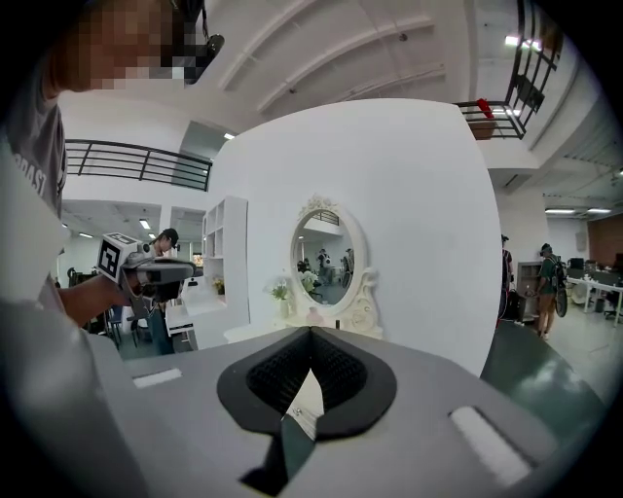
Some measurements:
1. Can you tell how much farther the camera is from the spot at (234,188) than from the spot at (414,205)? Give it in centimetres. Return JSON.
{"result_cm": 125.2}
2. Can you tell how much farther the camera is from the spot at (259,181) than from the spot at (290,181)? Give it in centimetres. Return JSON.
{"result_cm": 30.6}
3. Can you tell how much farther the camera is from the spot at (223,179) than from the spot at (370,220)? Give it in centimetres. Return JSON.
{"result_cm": 149.7}
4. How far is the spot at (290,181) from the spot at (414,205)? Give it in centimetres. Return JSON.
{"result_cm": 87.4}
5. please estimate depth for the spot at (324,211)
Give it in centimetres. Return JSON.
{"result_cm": 85.5}
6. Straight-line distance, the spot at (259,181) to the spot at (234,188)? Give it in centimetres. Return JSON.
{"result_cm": 71.8}
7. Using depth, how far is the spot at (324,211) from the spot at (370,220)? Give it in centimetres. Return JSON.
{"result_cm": 27.8}
